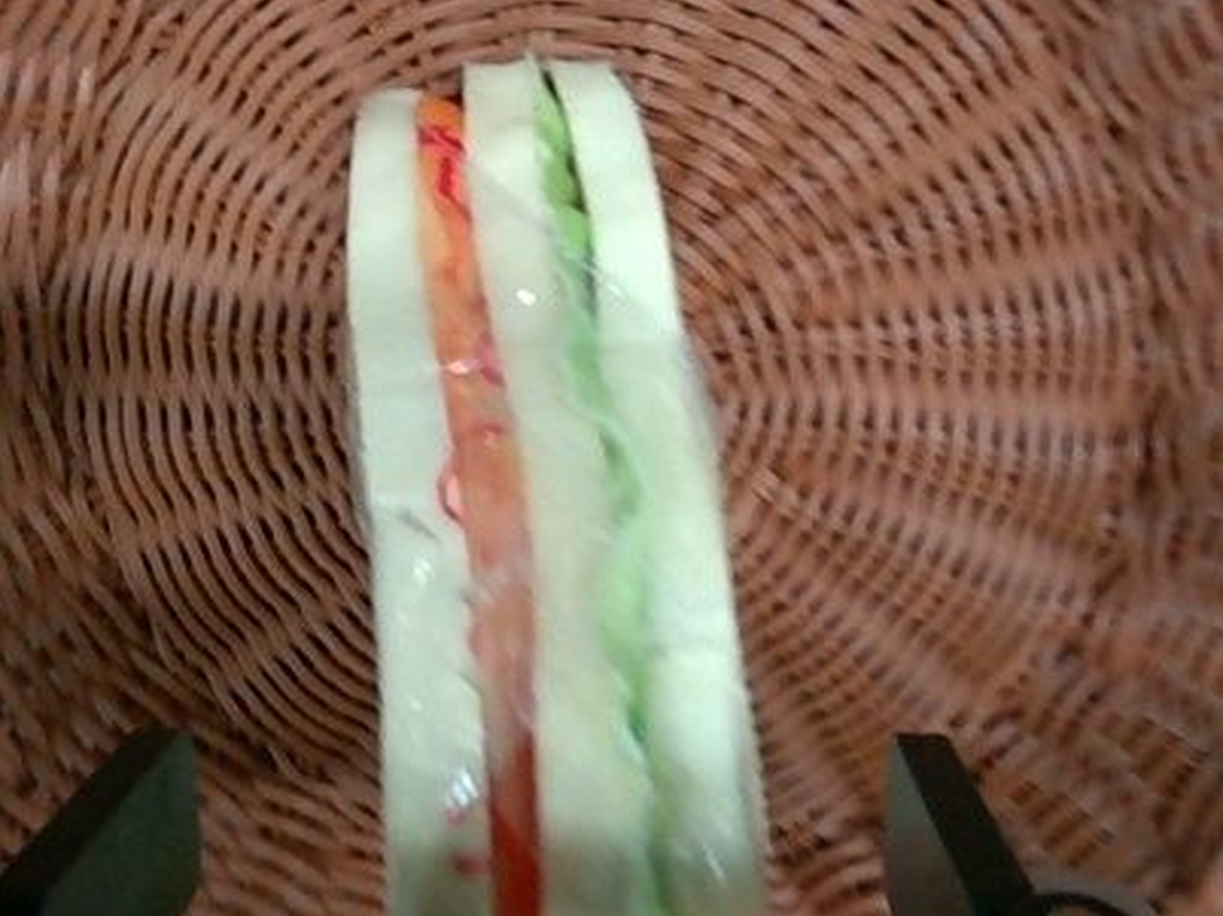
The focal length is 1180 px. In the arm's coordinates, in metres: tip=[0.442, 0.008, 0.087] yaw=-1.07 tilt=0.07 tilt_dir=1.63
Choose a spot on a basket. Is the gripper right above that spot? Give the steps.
Basket: pixel (1118, 238)
Where the gripper would land: (550, 752)
Error right in the image ≈ 0.099 m
Error up in the image ≈ 0.068 m
Image right, in the arm's axes = (cos(yaw), sin(yaw)) = (cos(-1.07), sin(-1.07)) = (0.480, -0.877)
Image up, in the arm's axes = (-sin(yaw), cos(yaw)) = (0.877, 0.480)
Move = error right * image right + error up * image up = 0.099 * (0.480, -0.877) + 0.068 * (0.877, 0.480) = (0.107, -0.054) m
Goal = tip + move = (0.442, 0.008) + (0.107, -0.054) = (0.549, -0.046) m
Length of the move = sqrt(0.107^2 + (-0.054)^2) = 0.120 m
Lined up (within 0.02 m)? 0.120 >= 0.02, so no
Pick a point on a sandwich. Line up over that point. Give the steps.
Sandwich: pixel (540, 604)
Where the gripper would land: (550, 752)
Error right in the image ≈ 0.001 m
Error up in the image ≈ 0.025 m
Image right, in the arm's axes = (cos(yaw), sin(yaw)) = (cos(-1.07), sin(-1.07)) = (0.480, -0.877)
Image up, in the arm's axes = (-sin(yaw), cos(yaw)) = (0.877, 0.480)
Move = error right * image right + error up * image up = 0.001 * (0.480, -0.877) + 0.025 * (0.877, 0.480) = (0.022, 0.011) m
Goal = tip + move = (0.442, 0.008) + (0.022, 0.011) = (0.464, 0.019) m
Length of the move = sqrt(0.022^2 + 0.011^2) = 0.025 m
Already lined up (within 0.02 m)? 0.025 >= 0.02, so no
